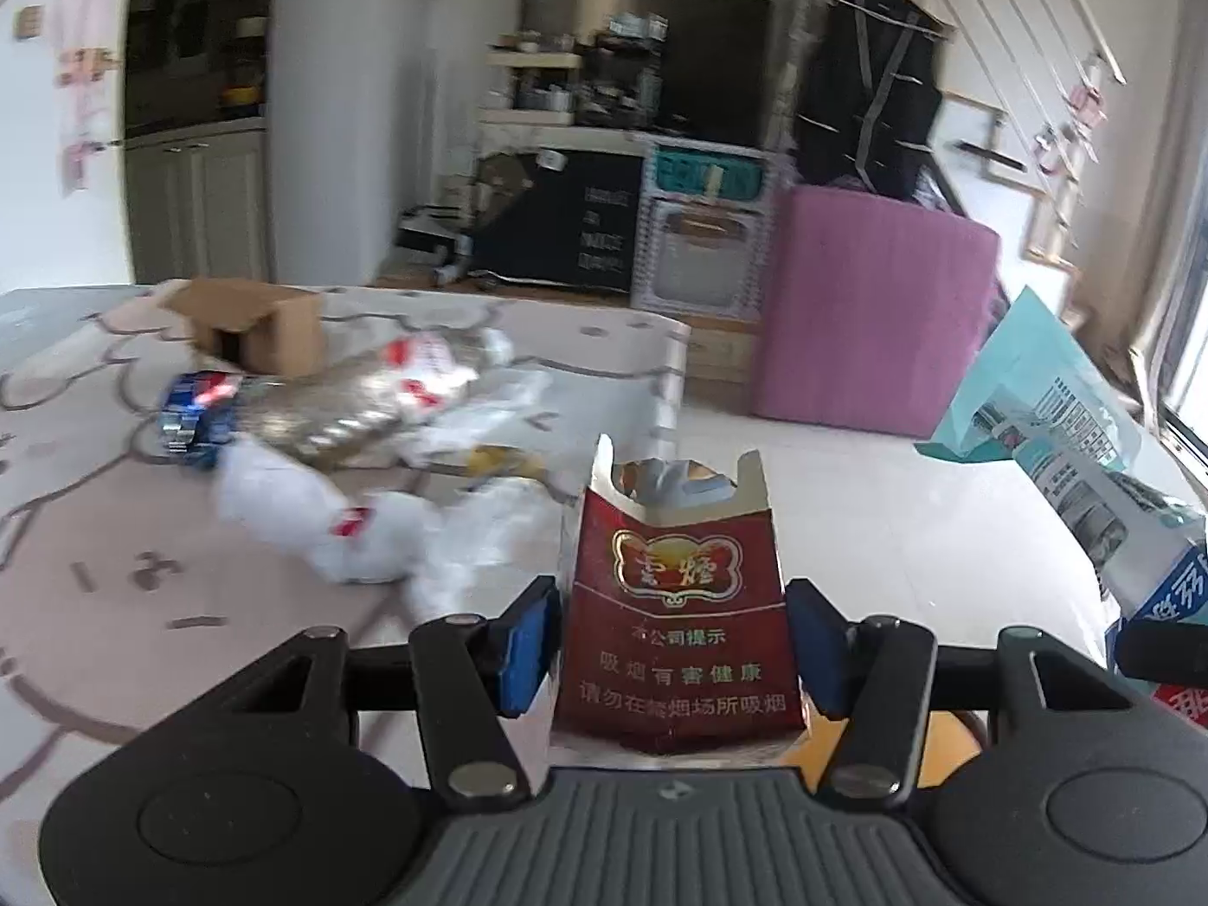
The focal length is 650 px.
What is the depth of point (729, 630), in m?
0.121
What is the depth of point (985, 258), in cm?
184.7
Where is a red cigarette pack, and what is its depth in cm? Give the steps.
Location: (675, 606)
Edge pixels: (568, 594), (783, 605)
Size in pixels = √((783 - 568)² + (605 - 594)²) = 215 px
Real size ≈ 4.2 cm
Distance from the camera = focal length · real size / size in pixels = 650 · 4.2 / 215 = 12.7 cm
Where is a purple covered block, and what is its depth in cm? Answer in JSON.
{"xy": [874, 311], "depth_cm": 192.0}
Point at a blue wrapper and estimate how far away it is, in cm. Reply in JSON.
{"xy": [195, 416], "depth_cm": 36.1}
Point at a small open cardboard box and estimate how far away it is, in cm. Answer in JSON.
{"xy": [250, 321], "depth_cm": 39.3}
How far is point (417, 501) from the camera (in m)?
0.310
